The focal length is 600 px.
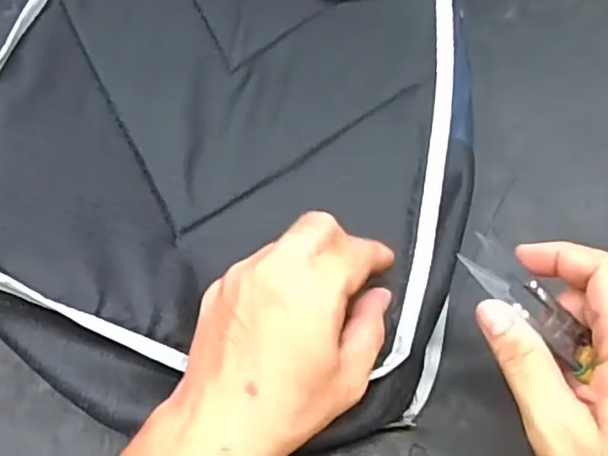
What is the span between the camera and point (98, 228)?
1.176 feet

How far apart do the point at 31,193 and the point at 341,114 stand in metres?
0.21

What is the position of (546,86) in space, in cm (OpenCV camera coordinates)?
(19.1, -11.4, 49.4)

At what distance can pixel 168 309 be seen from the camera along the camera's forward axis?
0.35 m

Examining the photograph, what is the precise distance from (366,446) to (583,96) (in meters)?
0.32

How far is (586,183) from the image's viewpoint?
46.2 centimetres

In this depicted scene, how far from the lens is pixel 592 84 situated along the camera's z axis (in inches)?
19.41

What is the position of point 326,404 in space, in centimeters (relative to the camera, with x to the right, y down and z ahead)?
(1.0, 8.5, 30.3)

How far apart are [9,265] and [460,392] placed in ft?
0.92

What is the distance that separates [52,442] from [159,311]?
12.3 centimetres

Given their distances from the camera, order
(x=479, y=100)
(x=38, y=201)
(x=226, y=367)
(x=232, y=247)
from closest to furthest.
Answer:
(x=226, y=367) < (x=38, y=201) < (x=232, y=247) < (x=479, y=100)

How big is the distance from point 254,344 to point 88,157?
0.578 ft

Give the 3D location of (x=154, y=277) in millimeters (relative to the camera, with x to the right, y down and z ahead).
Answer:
(-91, 29, 357)

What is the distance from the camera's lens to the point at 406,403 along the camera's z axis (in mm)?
377

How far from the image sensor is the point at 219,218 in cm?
38.7

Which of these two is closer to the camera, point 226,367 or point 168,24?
point 226,367

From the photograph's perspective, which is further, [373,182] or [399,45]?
[399,45]

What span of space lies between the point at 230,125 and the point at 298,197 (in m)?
0.07

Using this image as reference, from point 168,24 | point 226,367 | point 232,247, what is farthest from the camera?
point 168,24

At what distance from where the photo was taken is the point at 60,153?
0.37 metres

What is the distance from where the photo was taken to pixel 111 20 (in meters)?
0.42

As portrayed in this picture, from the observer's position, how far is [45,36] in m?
0.40

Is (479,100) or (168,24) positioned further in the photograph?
(479,100)
